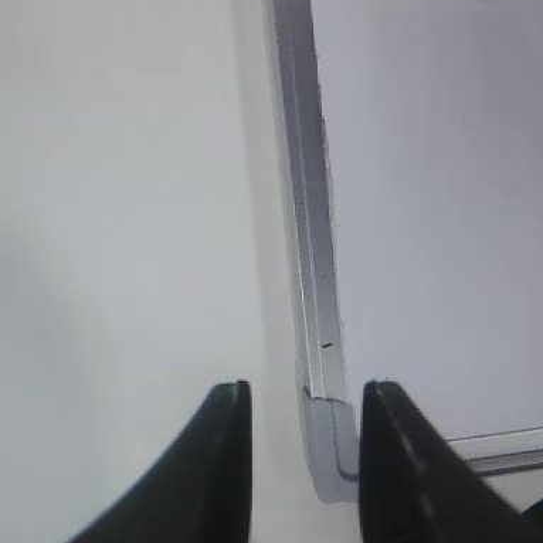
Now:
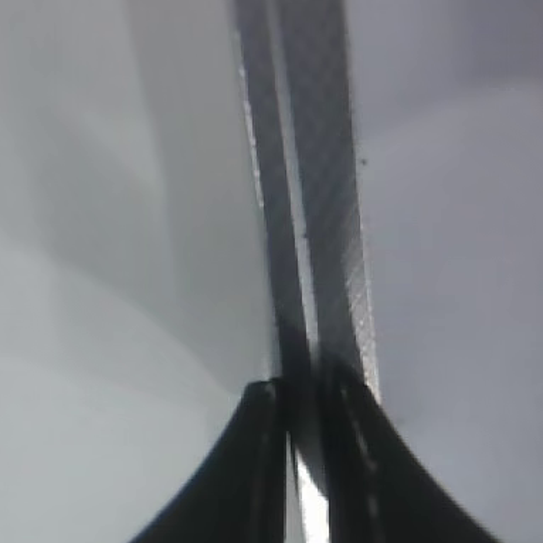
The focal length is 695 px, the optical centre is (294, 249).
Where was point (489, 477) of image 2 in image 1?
[355, 6]
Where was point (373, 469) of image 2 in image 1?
on the gripper
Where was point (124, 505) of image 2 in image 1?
[172, 19]
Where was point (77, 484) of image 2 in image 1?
[150, 3]
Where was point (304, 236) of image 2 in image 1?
out of view
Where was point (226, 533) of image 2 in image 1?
on the gripper
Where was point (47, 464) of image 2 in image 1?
out of view
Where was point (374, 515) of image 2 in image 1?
on the gripper
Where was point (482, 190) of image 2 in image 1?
out of view
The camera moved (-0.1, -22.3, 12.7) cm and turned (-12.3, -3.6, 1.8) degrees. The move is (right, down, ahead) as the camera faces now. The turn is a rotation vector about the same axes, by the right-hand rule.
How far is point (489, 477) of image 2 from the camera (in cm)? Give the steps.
Match in image 1: (355, 6)
Lens distortion: small
With the camera's turn undone = (355, 6) rotated by (12.3, 3.6, -1.8) degrees = (397, -184)
Parallax in y = -184 - 477 = -661 px
Pixels from centre = -184 - 249 = -433 px
Depth = (focal length * move down - pixels from centre * move ahead) / parallax = (695 * (-22.3) - (-433) * 12.7) / (-661) = (-15498.5 - (-5499.1)) / (-661) = -9999.4 / (-661) = 15.1 cm
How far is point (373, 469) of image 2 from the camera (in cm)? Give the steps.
Match in image 1: it moves with the camera, so can't triangulate
Estimated depth: about 8.7 cm
